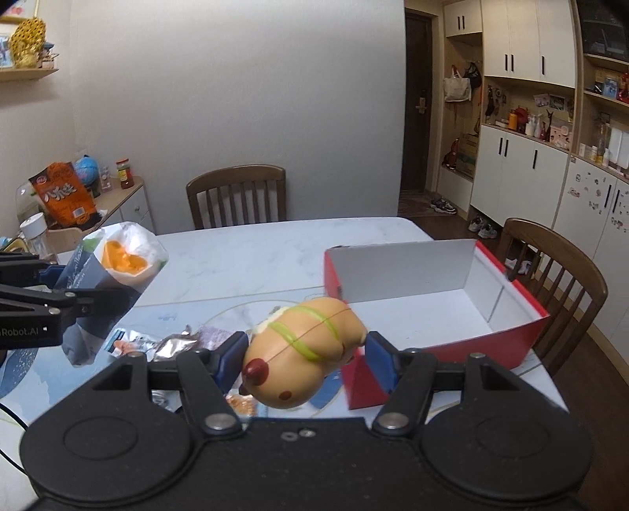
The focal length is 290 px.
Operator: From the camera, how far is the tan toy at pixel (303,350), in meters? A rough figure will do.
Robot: 0.12 m
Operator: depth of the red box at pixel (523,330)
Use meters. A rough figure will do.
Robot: 0.29 m
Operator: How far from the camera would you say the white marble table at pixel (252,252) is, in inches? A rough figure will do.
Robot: 26 in
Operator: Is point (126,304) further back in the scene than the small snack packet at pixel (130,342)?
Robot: No
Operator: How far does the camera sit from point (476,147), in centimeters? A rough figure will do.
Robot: 223 cm
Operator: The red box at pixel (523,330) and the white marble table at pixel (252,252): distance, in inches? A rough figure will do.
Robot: 22 in
